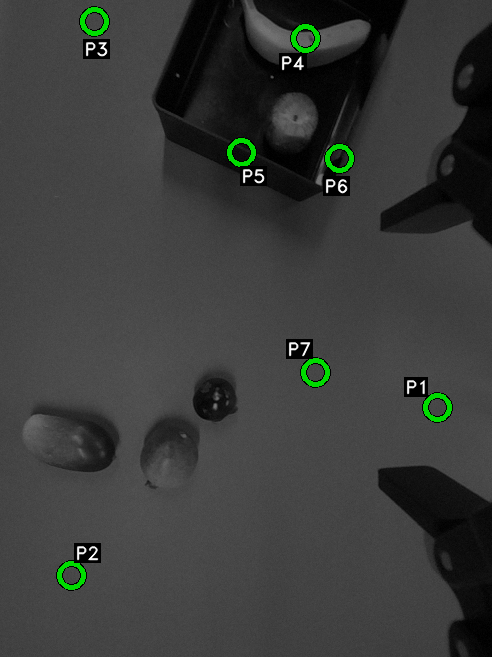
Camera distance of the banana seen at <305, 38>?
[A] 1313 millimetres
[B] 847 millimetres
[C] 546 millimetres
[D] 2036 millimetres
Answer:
C
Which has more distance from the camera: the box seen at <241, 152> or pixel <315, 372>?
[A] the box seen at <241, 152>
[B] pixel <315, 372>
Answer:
B
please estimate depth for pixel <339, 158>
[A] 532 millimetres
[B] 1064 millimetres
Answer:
A
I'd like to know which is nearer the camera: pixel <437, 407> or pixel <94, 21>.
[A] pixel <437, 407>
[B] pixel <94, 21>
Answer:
B
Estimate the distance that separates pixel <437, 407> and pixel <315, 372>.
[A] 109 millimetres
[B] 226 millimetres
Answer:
B
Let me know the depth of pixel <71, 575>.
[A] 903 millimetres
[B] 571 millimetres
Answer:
B
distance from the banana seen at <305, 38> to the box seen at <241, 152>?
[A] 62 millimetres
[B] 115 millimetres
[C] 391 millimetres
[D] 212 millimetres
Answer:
D
